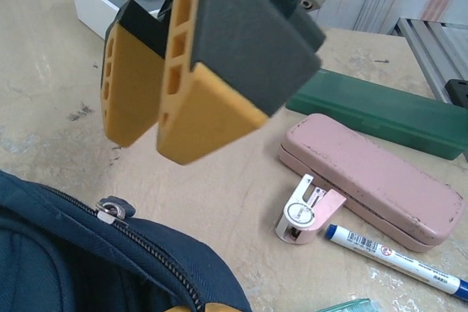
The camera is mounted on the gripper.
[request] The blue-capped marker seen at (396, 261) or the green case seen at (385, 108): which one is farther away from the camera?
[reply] the green case
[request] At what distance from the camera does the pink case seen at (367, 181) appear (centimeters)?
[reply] 29 cm
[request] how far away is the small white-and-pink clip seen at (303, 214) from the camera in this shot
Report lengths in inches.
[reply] 10 in
